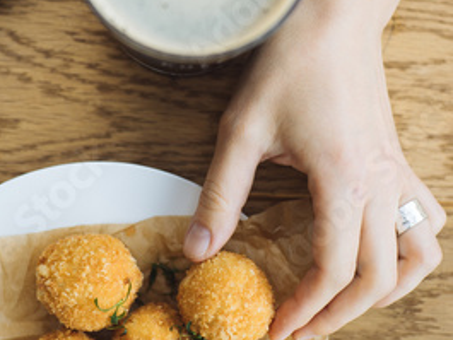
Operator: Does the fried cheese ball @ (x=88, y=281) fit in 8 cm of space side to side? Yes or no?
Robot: Yes.
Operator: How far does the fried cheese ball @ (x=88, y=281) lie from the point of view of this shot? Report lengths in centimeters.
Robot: Around 42.7 cm.
